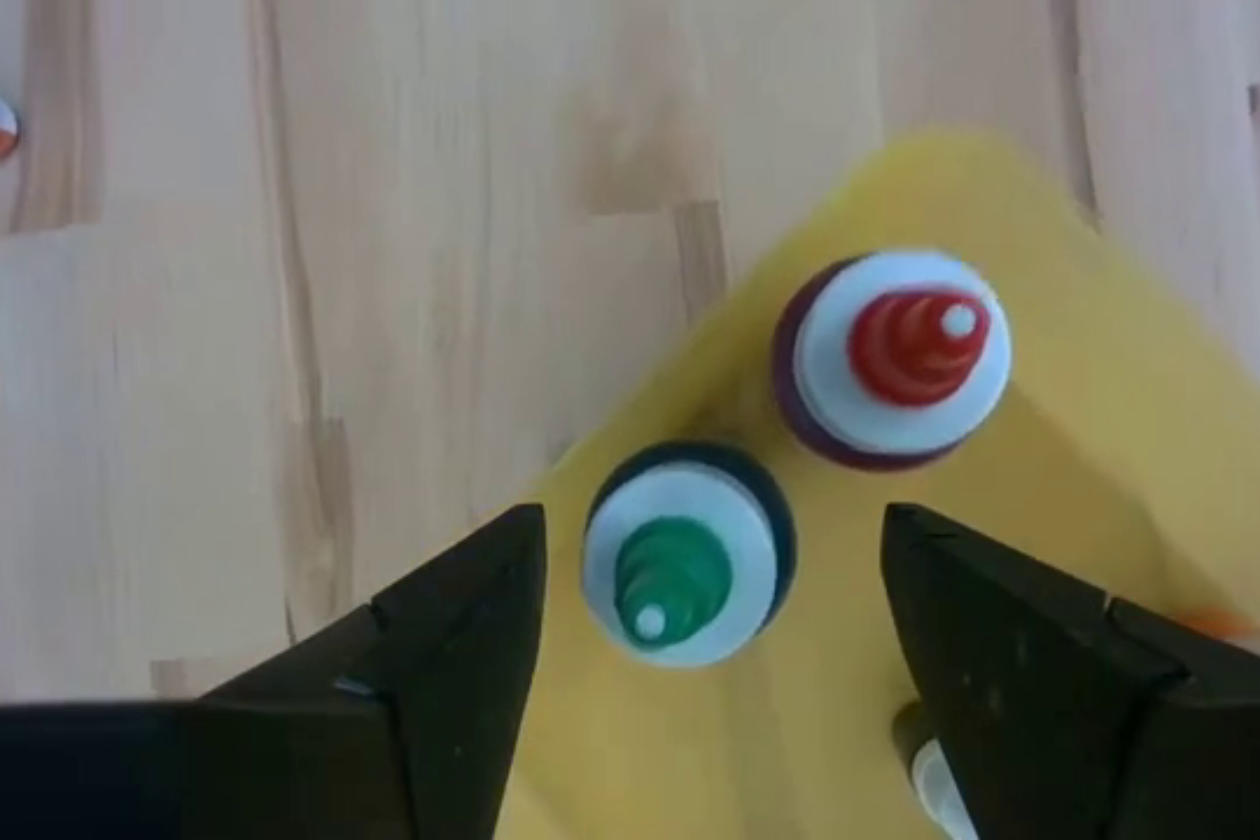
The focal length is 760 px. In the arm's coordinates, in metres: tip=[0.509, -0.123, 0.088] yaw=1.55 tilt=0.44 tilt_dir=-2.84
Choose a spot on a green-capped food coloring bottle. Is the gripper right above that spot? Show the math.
Green-capped food coloring bottle: pixel (684, 570)
Where the gripper would land: (732, 545)
Error right in the image ≈ -0.005 m
Error up in the image ≈ -0.002 m
Image right, in the arm's axes = (cos(yaw), sin(yaw)) = (cos(1.55), sin(1.55)) = (0.021, 1.000)
Image up, in the arm's axes = (-sin(yaw), cos(yaw)) = (-1.000, 0.021)
Move = error right × image right + error up × image up = -0.005 × (0.021, 1.000) + (-0.002) × (-1.000, 0.021) = (0.002, -0.005) m
Target = tip + move = (0.509, -0.123) + (0.002, -0.005) = (0.511, -0.128) m
Length of the move = √(0.002² + (-0.005)²) = 0.005 m
Lined up (within 0.02 m)? 0.005 < 0.02, so yes
